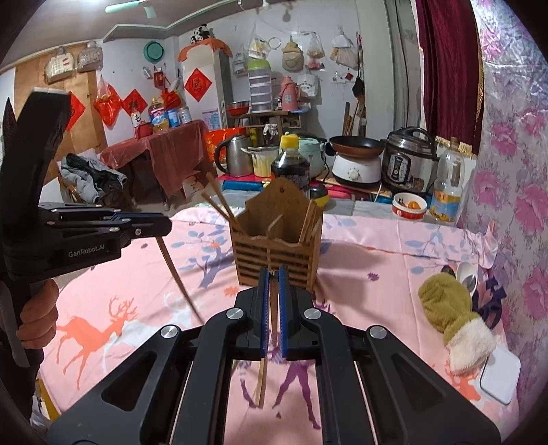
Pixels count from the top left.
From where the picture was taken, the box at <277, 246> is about 32.9 cm away.
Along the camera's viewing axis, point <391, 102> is 164.4 cm out.
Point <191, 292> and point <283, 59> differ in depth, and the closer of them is point <191, 292>.
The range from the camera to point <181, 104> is 242.5 cm.
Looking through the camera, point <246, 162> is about 109.4 cm away.
